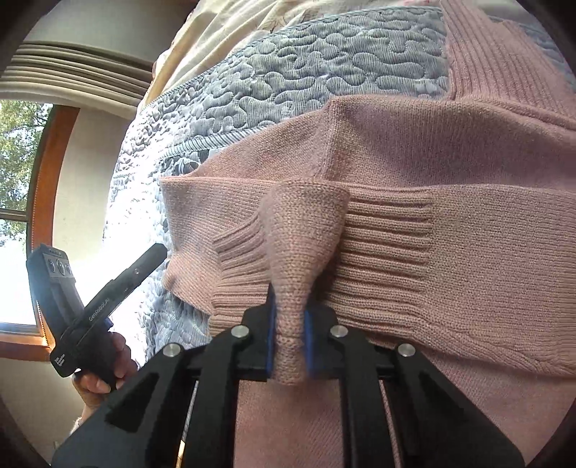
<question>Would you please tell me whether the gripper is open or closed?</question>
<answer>Closed on some fabric.</answer>
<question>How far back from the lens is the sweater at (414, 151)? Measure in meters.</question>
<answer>approx. 0.121 meters</answer>
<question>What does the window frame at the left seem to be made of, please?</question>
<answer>It seems to be made of wood.</answer>
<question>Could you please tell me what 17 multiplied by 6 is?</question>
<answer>17 multiplied by 6 is 102.</answer>
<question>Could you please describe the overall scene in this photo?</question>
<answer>A black gripper is holding part of a pinkish knitted garment over a bed with a quilted, grey-blue cover. More knitted fabric is spread out across the bed. At the left there is a window with a wooden frame, and a hand is holding a black handle-like part.</answer>
